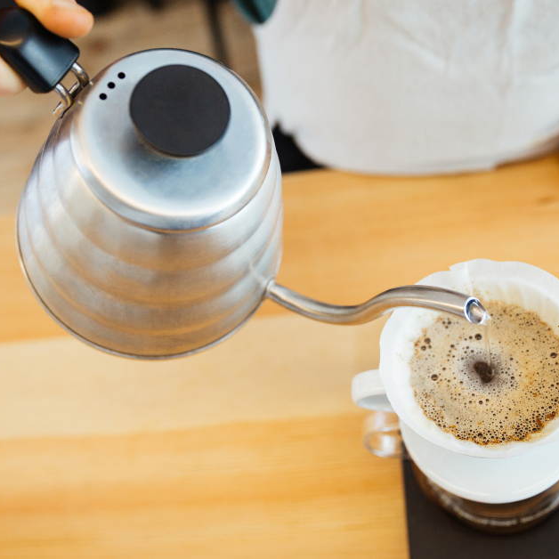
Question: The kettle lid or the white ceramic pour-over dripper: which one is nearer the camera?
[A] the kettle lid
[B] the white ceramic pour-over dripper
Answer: [A]

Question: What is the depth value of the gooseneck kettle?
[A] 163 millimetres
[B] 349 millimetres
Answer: [B]

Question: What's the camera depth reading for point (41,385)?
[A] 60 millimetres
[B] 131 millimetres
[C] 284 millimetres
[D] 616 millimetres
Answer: [D]

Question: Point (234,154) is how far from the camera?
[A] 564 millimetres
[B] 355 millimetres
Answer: [B]

